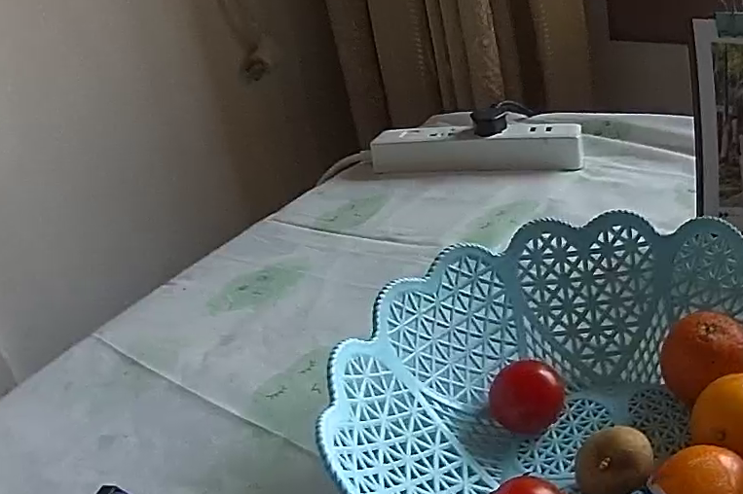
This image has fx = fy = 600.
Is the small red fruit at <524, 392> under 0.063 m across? Yes
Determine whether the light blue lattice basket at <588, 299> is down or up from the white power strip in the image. down
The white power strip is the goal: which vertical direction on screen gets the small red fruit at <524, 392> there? up
